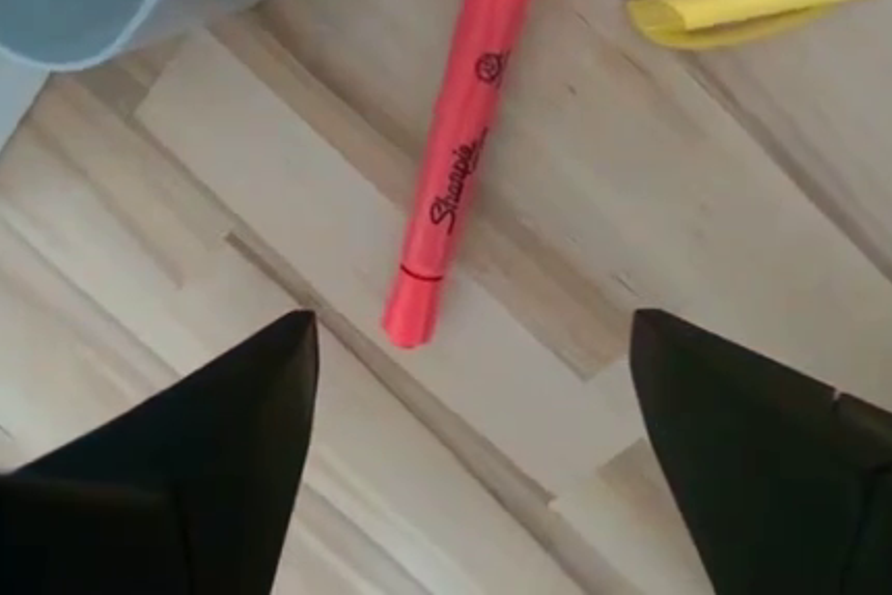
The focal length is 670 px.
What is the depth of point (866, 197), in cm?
19.5
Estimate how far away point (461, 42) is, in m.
0.186
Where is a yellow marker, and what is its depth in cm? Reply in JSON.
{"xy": [739, 11], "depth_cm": 17.7}
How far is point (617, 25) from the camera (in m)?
0.192
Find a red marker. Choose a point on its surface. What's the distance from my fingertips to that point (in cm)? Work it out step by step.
Where the fingertips would meet: pixel (482, 345), depth ≈ 11.0 cm
Red marker: pixel (494, 1), depth ≈ 17.9 cm
Forward = object depth - fingertip depth = 17.9 - 11.0 = 6.9 cm
Right of the fingertips ≈ 1.0 cm
Down from the fingertips ≈ -8.0 cm
Distance = sqrt(forward^2 + right^2 + down^2) = sqrt(6.9^2 + 1.0^2 + (-8.0)^2) = 10.6 cm
